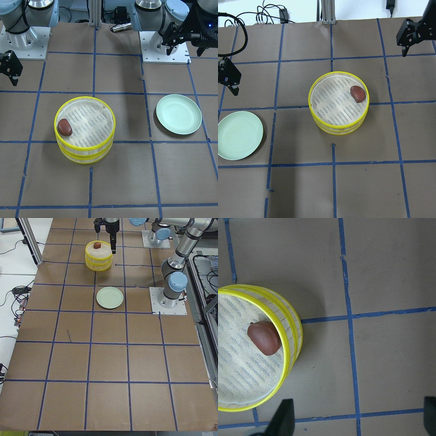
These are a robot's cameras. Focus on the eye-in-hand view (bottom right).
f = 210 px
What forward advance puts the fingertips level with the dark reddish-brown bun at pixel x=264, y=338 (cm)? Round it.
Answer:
21 centimetres
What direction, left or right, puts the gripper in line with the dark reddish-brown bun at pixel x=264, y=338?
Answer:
Left
